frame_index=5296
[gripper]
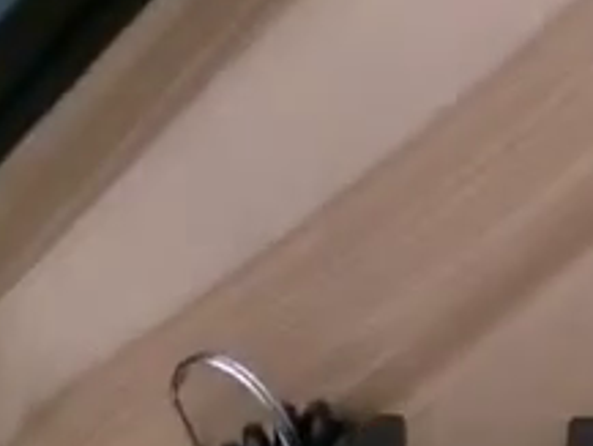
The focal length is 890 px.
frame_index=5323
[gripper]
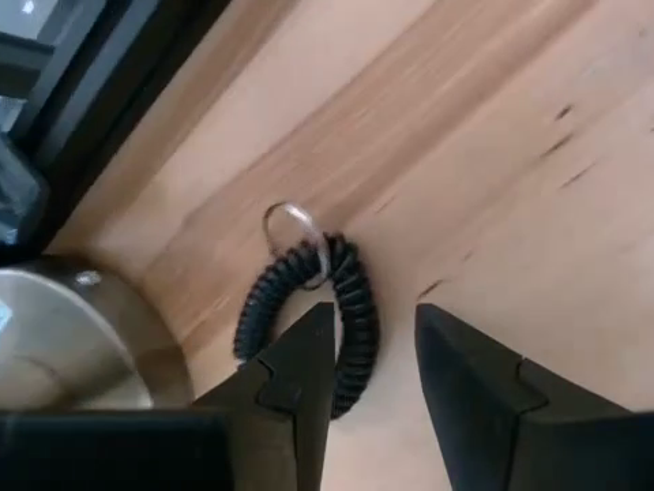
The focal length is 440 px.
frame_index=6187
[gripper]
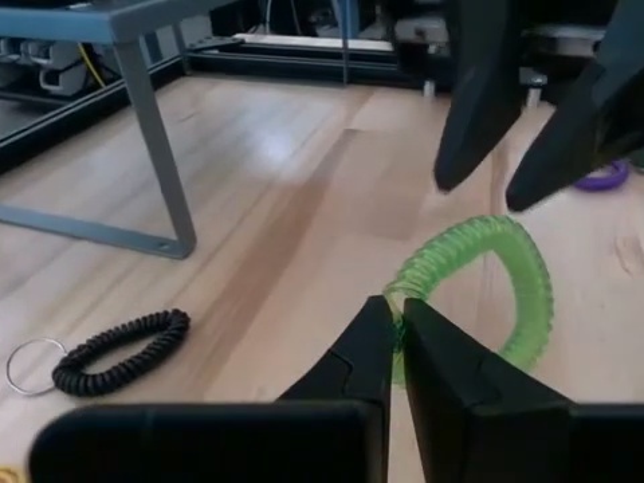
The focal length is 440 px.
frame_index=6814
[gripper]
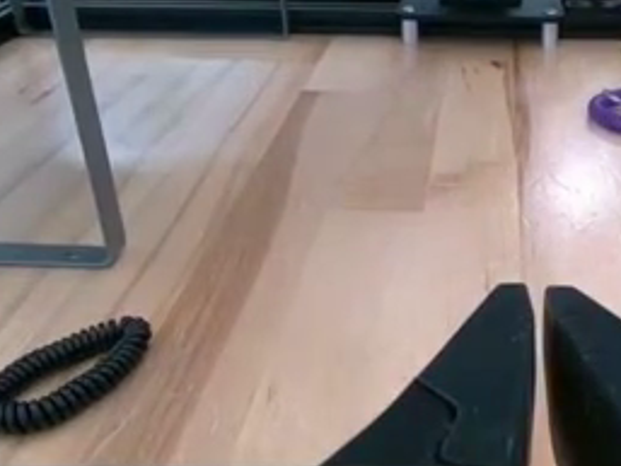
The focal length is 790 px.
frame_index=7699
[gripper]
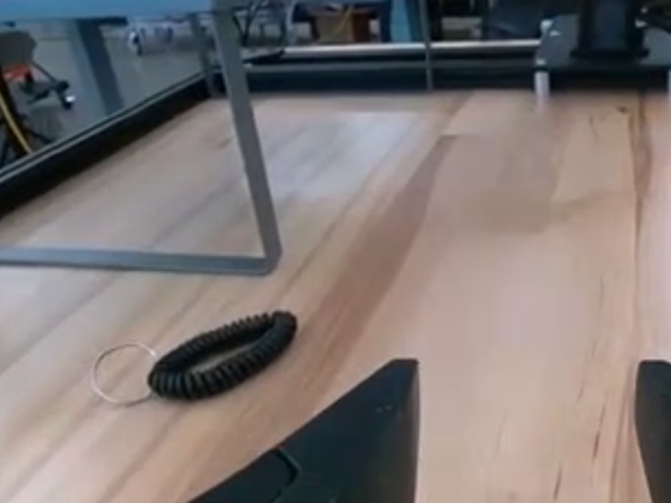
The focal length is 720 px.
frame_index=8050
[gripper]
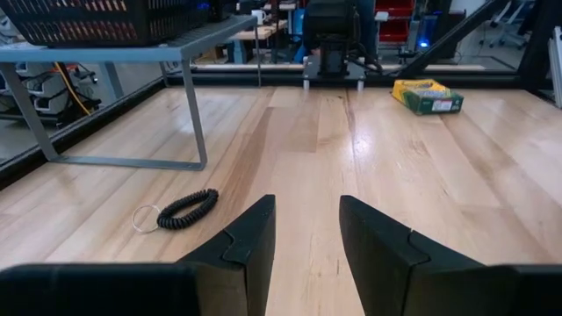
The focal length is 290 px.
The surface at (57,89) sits 230.5 centimeters from the camera.
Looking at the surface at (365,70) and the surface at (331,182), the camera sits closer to the surface at (331,182).
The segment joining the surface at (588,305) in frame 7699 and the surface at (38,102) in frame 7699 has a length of 320.6 centimeters.
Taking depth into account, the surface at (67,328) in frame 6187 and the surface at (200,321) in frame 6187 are 7.0 centimeters apart.
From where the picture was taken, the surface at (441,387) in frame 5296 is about 11.0 centimeters away.
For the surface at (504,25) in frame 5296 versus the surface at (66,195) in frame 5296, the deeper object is the surface at (66,195) in frame 5296.
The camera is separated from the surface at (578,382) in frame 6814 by 8.0 centimeters.
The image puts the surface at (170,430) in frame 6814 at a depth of 27.2 centimeters.
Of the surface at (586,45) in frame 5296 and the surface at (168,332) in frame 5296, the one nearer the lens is the surface at (586,45) in frame 5296.
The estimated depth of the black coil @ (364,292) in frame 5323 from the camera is 11.1 centimeters.
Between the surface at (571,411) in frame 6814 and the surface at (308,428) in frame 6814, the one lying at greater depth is the surface at (308,428) in frame 6814.
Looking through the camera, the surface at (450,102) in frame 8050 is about 43.8 centimeters away.
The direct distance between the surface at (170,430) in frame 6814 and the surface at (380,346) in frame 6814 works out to 7.7 centimeters.
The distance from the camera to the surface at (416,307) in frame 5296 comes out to 11.2 centimeters.
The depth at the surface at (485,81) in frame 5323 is 9.6 centimeters.
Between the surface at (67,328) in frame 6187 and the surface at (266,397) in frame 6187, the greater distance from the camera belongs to the surface at (67,328) in frame 6187.
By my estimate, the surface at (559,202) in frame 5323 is 9.4 centimeters from the camera.
